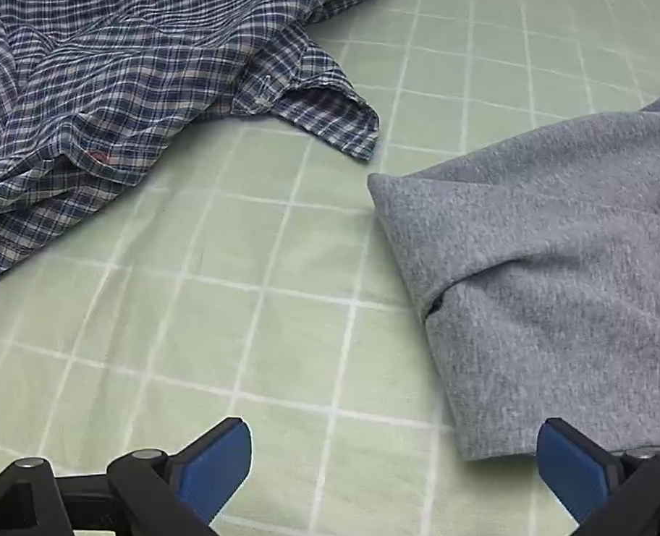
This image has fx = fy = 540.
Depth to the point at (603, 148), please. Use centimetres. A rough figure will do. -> 25cm.
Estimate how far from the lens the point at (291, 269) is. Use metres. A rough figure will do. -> 0.23m.
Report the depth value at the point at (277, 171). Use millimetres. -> 258mm.
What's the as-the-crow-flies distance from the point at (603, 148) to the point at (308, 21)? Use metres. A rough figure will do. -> 0.20m.
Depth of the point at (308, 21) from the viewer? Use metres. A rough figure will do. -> 0.33m.
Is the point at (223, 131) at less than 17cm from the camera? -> No.
